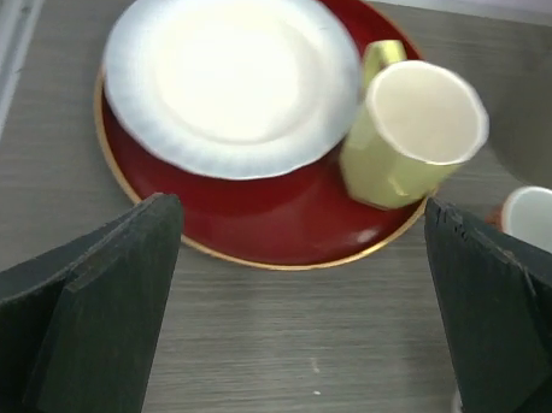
Ignoring left-right and up-down, how far ahead of the fingers along the tool axis is the red plate at x=295, y=220? Reply in plain English.
=> Approx. 11.6cm.
How far sideways must you move the gripper to be aligned with the red plate at x=295, y=220? Reply in plain English.
=> I'd say 0.9cm to the left.
Relative to the hand, does the cup at x=420, y=127 fall on the left or right? Reply in plain English.
=> Right, judging by the image.
How far in front of the tool tip does the cup at x=420, y=127 sit along the tool axis, ignoring sideways offset? Reply in plain English.
=> Approx. 16.2cm.
